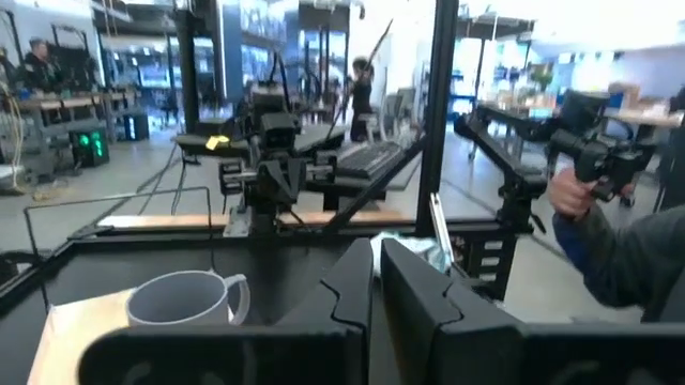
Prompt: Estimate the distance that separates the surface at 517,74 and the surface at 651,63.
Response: 1.33 meters

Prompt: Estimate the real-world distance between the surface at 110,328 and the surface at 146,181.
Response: 3.88 meters

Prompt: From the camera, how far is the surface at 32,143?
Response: 3.57 meters

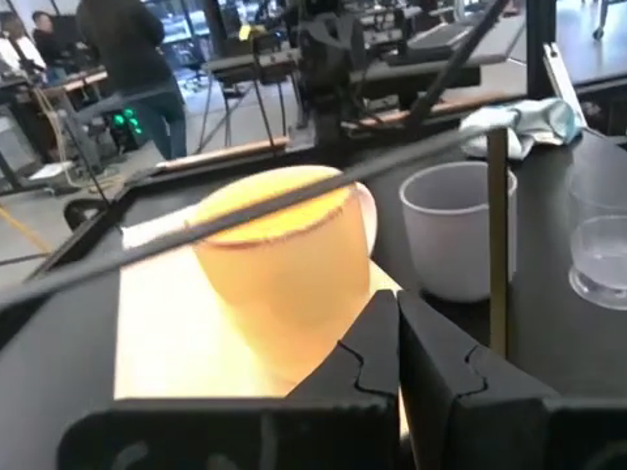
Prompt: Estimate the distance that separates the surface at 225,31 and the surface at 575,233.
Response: 1.11 meters

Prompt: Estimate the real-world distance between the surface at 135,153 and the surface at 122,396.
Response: 4.72 meters

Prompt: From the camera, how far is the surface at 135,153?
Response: 4.57 meters

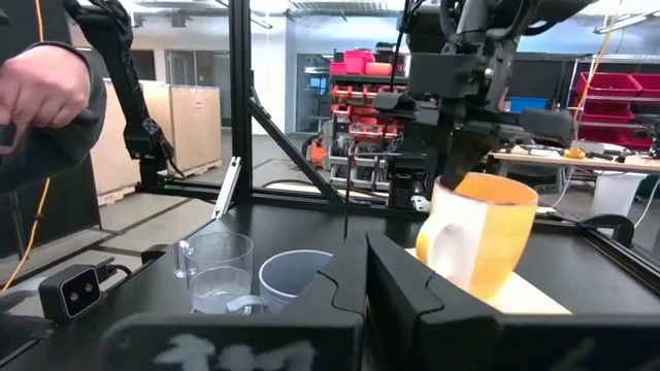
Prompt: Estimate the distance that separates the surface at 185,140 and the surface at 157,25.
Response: 2.07 meters

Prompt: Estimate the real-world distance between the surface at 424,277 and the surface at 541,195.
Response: 3.48 meters

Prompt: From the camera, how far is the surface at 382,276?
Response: 0.08 meters

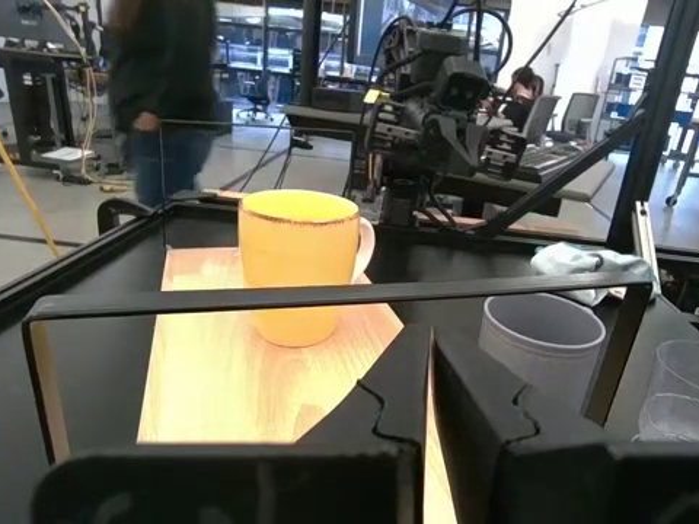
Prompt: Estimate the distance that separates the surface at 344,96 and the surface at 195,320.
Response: 0.93 meters

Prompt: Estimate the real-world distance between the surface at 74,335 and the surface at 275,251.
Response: 0.24 meters

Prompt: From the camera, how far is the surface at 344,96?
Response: 1.19 meters

